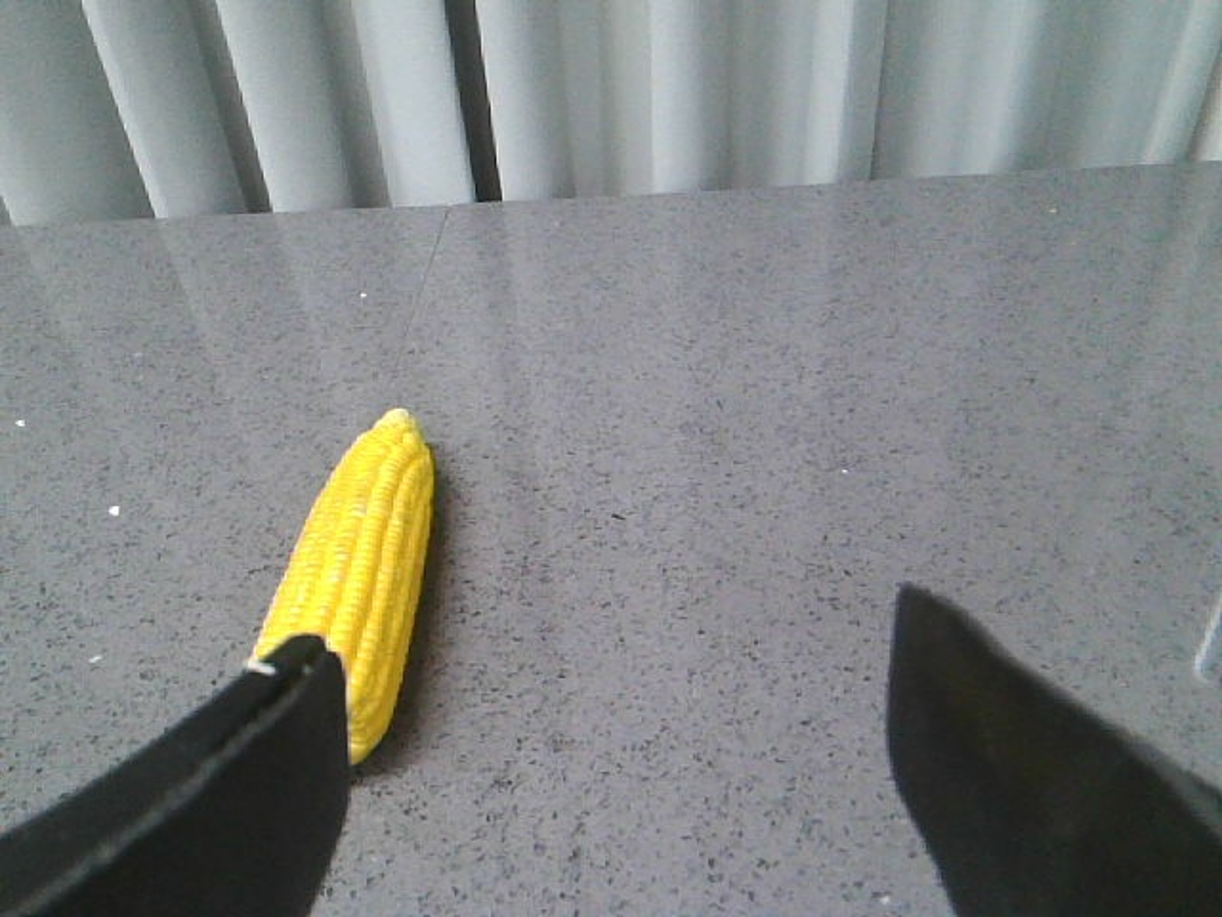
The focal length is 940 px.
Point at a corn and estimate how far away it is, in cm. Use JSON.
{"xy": [350, 587], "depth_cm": 32.0}
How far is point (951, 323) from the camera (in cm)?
52.5
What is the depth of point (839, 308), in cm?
54.6
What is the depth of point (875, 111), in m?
0.680
